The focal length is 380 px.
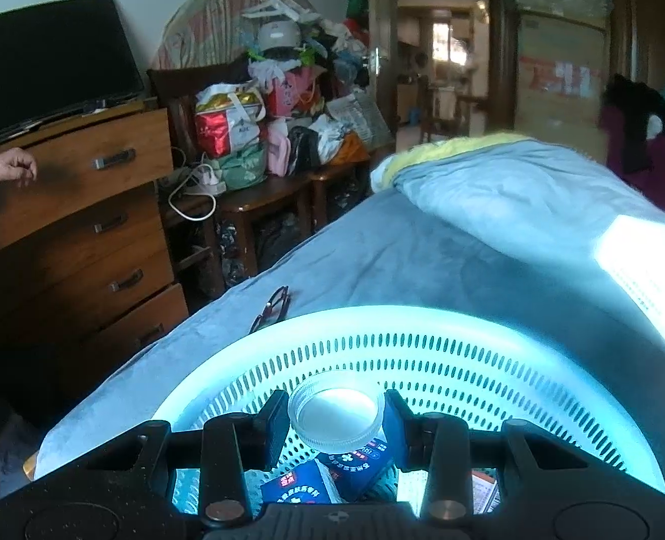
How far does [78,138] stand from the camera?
0.723 m

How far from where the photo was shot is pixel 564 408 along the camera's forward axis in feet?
0.894

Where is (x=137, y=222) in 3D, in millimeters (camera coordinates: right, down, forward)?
(-599, -156, 1050)

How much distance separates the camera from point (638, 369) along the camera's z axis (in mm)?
420

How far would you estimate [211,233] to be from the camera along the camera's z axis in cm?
139.0

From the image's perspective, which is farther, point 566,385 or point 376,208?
point 376,208

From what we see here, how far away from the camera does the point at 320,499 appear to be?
23.9 cm

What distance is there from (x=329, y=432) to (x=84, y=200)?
3.051 feet

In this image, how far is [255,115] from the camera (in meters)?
1.426

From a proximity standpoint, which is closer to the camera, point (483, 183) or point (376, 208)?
point (483, 183)

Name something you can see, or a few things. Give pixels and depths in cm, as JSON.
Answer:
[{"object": "lid", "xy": [337, 412], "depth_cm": 13.6}, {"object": "basket", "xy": [431, 327], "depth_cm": 35.3}]

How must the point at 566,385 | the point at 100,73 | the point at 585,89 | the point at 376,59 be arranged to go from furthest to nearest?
1. the point at 376,59
2. the point at 585,89
3. the point at 100,73
4. the point at 566,385

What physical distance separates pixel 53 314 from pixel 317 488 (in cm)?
99.6

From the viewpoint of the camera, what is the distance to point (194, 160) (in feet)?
4.796

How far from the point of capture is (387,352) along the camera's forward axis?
360 mm

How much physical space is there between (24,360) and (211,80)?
1.389 metres

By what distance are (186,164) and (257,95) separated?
40.7cm

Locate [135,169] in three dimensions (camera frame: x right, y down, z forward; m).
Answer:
(-0.524, -0.277, 0.886)
